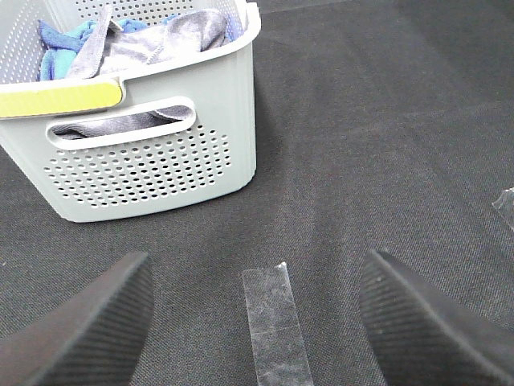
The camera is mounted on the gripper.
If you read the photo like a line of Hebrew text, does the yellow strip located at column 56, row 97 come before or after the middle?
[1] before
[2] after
2
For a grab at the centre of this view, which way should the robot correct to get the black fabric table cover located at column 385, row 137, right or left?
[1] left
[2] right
2
